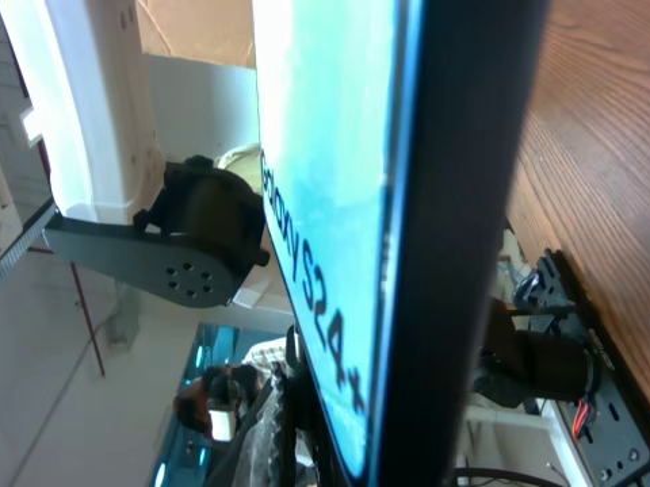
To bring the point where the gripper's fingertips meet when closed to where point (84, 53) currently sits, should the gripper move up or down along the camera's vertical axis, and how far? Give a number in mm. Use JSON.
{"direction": "up", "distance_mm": 128}

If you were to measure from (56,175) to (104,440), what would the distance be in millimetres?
3679

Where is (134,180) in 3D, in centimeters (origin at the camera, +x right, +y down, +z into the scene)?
(-11.7, -3.9, 26.9)

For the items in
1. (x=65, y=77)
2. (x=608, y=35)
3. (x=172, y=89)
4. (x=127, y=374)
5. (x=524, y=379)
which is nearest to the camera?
(x=65, y=77)

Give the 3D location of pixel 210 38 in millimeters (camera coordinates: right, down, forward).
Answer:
(-189, -339, 718)

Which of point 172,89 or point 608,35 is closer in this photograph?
point 608,35

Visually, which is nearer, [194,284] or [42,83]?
[42,83]

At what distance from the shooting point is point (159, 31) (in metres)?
0.704

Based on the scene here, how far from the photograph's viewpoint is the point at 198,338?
3.823 metres

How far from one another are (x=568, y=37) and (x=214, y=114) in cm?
273.2

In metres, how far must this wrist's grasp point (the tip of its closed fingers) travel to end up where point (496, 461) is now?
2.213

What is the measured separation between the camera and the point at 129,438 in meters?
3.308

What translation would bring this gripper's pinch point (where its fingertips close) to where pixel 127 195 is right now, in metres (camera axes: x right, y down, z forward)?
(-0.120, -0.064, 0.173)

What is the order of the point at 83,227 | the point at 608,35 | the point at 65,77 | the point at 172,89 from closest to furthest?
the point at 65,77, the point at 83,227, the point at 608,35, the point at 172,89

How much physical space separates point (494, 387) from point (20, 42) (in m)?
0.415

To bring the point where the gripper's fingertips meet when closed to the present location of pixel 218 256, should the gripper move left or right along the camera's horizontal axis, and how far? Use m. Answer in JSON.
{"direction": "left", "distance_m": 0.068}

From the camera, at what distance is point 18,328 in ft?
9.527

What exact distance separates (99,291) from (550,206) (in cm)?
369.0

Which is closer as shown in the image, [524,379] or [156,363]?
[524,379]

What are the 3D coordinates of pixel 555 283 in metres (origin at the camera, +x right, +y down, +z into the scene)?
(0.245, 0.042, 0.468)

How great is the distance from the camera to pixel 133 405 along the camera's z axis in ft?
11.373

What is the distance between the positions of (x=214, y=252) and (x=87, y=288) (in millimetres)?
3658

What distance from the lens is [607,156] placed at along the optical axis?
0.448 m

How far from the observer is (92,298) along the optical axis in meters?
3.502

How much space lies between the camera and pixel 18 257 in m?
2.145

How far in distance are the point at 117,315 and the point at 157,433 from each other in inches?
40.58

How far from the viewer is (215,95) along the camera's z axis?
2913 mm
